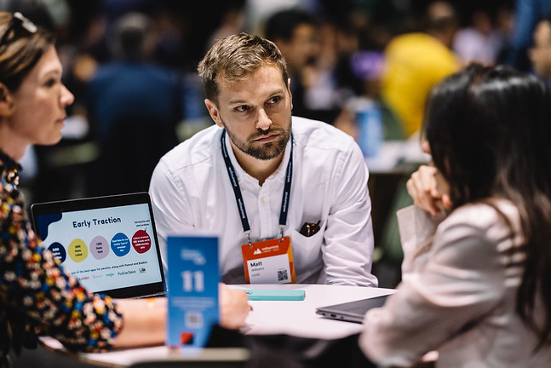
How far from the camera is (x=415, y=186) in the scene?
199cm

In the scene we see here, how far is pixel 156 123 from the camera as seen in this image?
17.2 feet

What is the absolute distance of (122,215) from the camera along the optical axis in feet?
7.36

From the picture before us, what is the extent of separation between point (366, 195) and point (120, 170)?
9.72 ft

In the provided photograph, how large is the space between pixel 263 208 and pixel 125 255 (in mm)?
510

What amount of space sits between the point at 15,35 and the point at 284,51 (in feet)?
10.1

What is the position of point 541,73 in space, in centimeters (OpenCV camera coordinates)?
(149, -62, 440)

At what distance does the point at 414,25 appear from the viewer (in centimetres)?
642

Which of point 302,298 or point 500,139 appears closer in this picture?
point 500,139

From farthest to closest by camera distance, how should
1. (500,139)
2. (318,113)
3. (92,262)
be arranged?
(318,113) → (92,262) → (500,139)

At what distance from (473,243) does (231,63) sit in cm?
120

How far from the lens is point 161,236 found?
2.62m

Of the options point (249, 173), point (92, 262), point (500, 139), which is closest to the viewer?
point (500, 139)

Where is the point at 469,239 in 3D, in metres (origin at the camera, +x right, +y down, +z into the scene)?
(0.38, 0.11, 1.51)

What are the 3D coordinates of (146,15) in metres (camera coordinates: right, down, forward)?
(-1.14, -1.49, 6.83)

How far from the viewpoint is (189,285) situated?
1635 mm

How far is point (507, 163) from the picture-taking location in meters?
1.54

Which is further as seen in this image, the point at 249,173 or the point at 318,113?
the point at 318,113

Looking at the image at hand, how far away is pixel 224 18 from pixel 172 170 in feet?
30.9

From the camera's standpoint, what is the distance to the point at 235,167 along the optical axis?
2582 millimetres

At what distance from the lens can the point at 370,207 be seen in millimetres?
2649

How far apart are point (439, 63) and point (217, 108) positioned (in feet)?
10.5
